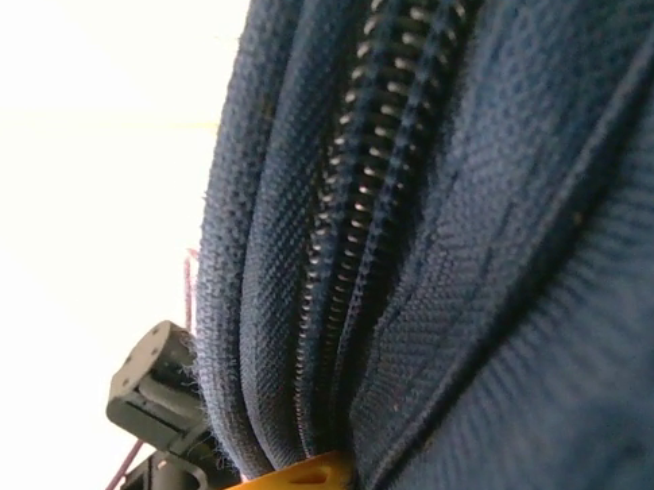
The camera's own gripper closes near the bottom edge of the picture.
The zip @ (366,161) sideways from the fingers: how far? [millimetres] 3 mm left
For alignment with the zip @ (366,161), how much vertical motion in the tool frame does the gripper need? [millimetres] 56 mm up
